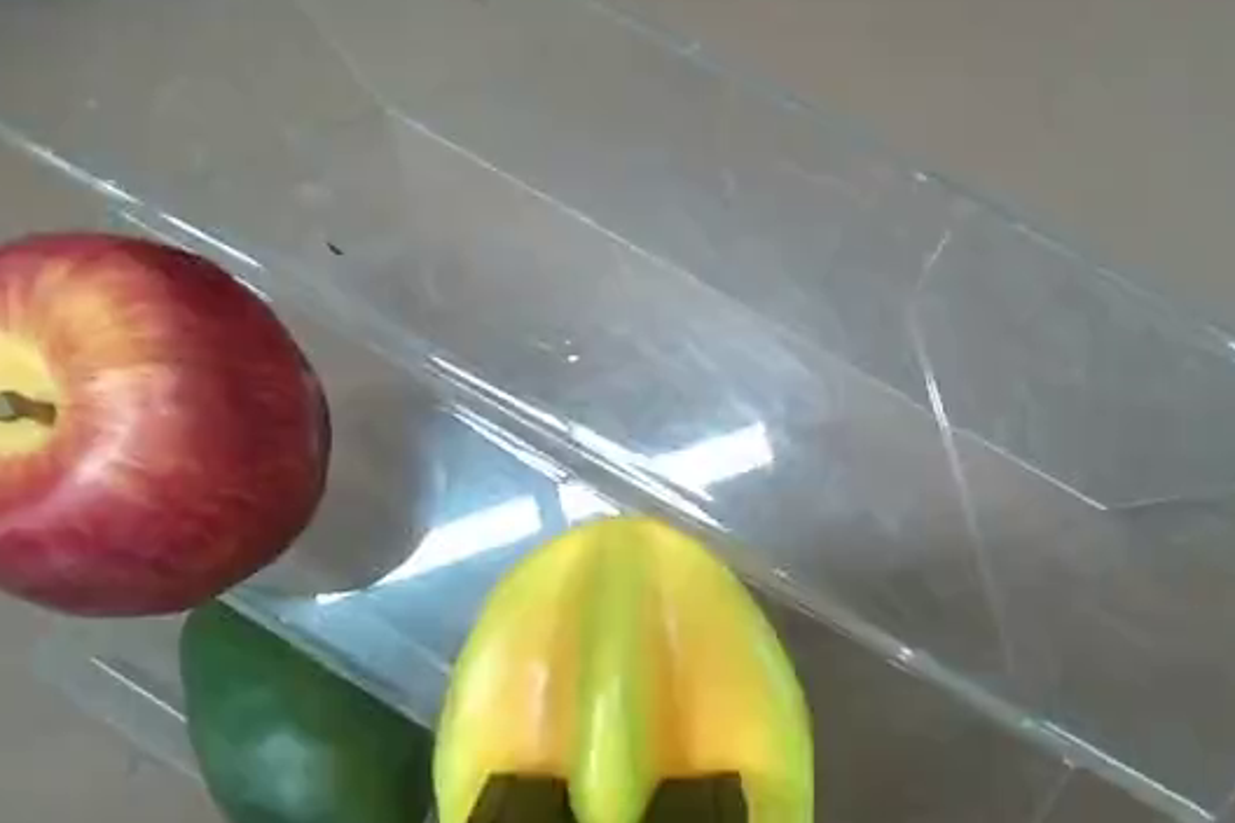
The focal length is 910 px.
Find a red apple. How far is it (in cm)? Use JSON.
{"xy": [127, 433], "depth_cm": 16.1}
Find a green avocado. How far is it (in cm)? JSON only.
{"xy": [319, 772], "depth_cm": 24.0}
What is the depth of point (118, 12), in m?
0.332
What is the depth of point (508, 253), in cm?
31.8
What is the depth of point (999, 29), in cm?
30.0
